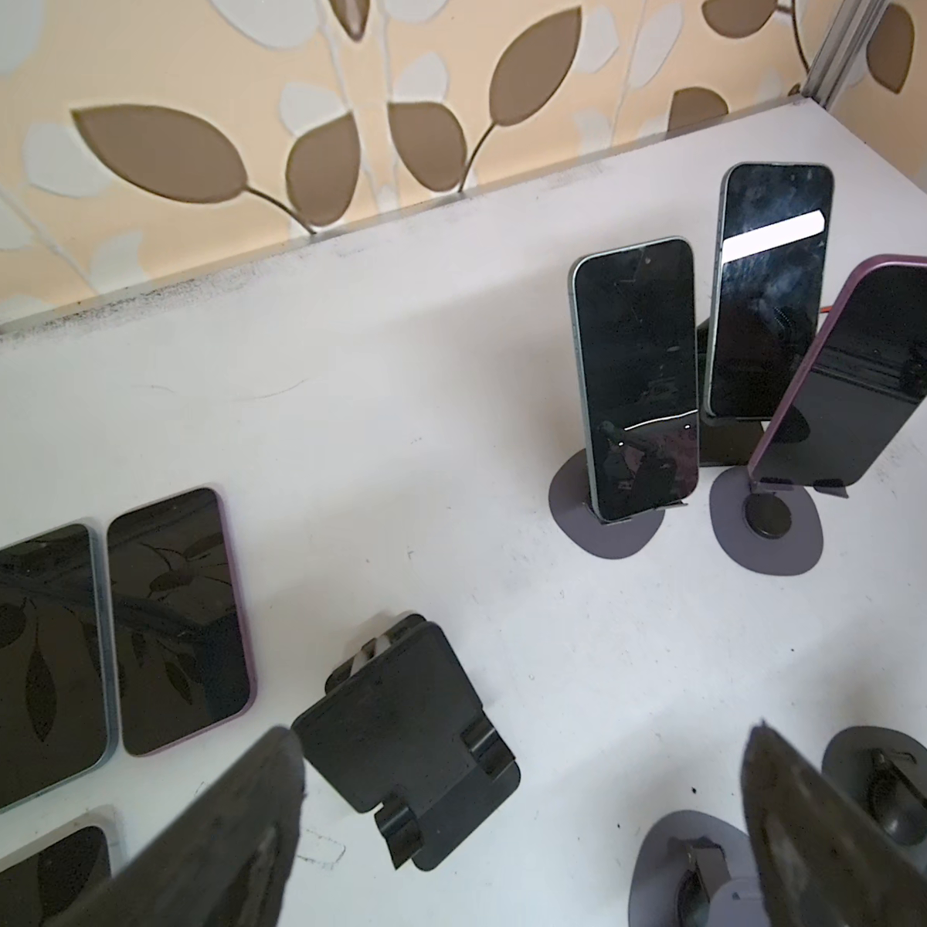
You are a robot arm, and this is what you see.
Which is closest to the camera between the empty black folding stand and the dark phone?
The empty black folding stand
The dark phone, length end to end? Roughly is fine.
Approximately 6in
